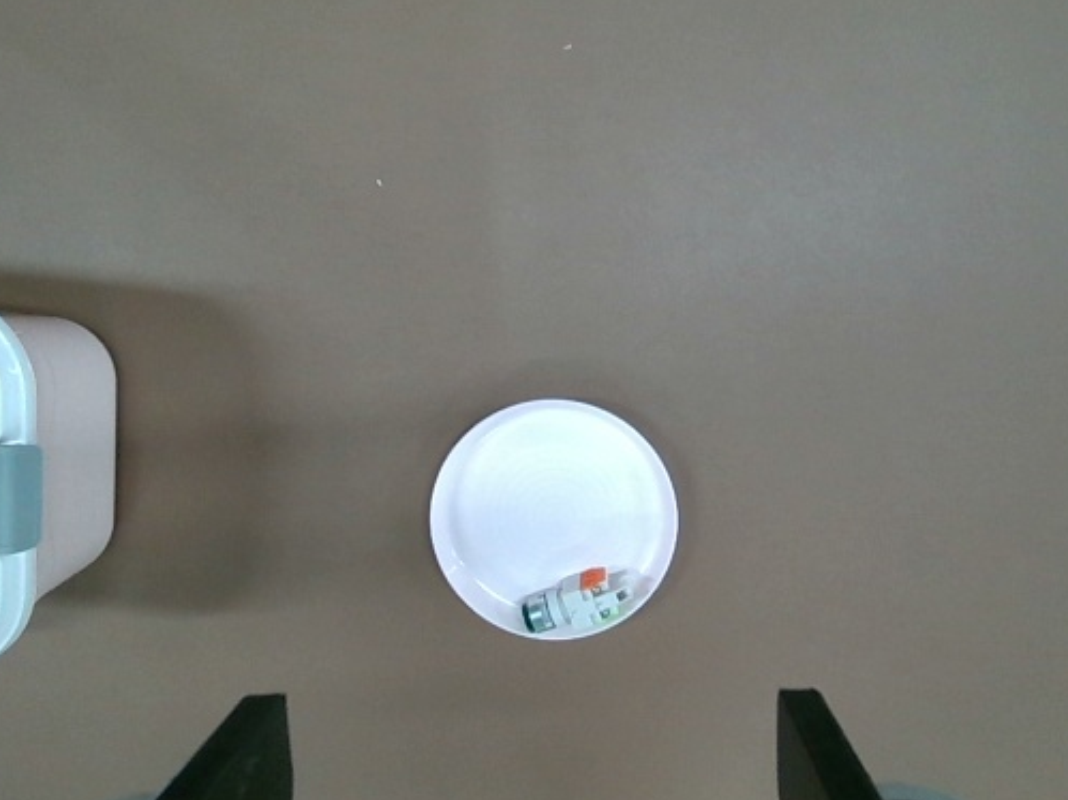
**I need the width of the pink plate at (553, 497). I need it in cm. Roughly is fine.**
18 centimeters

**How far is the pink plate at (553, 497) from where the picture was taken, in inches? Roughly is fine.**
25 inches

